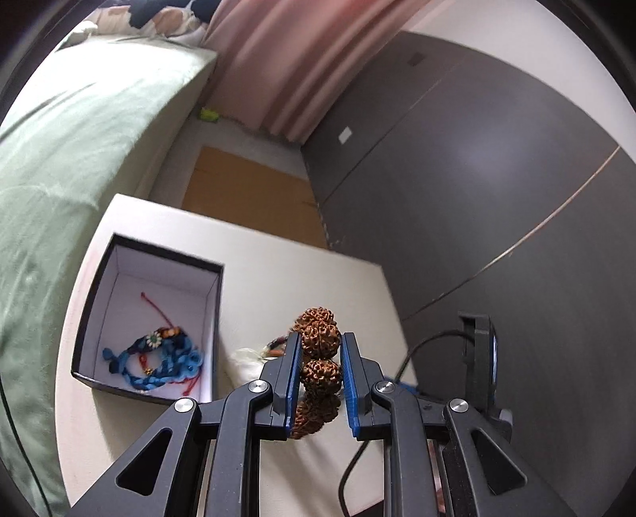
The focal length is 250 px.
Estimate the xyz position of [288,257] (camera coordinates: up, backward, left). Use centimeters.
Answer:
(2.4, -31.4, 4.0)

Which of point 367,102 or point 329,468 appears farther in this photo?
point 367,102

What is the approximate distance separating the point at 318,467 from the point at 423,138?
966mm

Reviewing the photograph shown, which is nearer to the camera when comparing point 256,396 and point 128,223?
point 256,396

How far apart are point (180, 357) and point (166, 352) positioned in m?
0.012

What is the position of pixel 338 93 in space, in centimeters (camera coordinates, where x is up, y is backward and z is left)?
(112.0, -118.9, -11.9)

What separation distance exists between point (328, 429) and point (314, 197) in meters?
1.209

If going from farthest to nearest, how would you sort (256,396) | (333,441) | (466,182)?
(466,182) → (333,441) → (256,396)

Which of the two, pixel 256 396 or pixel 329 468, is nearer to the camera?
pixel 256 396

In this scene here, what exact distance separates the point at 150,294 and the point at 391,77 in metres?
1.335

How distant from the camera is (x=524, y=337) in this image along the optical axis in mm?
422

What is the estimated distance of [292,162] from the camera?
1.374 m

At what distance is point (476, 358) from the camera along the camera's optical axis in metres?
0.158

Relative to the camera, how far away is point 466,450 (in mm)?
43

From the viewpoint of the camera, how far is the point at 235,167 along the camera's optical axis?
103.8 centimetres

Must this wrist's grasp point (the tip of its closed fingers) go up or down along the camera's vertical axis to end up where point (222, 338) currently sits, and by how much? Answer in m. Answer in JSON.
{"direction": "down", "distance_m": 0.022}

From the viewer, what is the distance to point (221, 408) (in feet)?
0.228

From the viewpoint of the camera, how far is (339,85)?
1134 mm

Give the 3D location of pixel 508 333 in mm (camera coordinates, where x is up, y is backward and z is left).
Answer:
(-140, -459, -468)

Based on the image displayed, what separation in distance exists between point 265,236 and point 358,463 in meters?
0.297

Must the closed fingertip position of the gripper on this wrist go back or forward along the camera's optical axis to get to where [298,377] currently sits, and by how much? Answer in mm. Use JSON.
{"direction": "back", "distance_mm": 38}

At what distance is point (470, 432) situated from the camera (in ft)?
0.163

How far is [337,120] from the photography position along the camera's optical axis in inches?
47.67

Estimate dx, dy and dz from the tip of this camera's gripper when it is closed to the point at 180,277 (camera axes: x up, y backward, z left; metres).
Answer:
(0.034, -0.053, 0.117)

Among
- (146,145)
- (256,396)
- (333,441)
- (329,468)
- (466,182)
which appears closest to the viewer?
(256,396)

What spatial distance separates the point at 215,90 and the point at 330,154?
798mm

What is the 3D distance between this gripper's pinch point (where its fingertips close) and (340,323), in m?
0.177
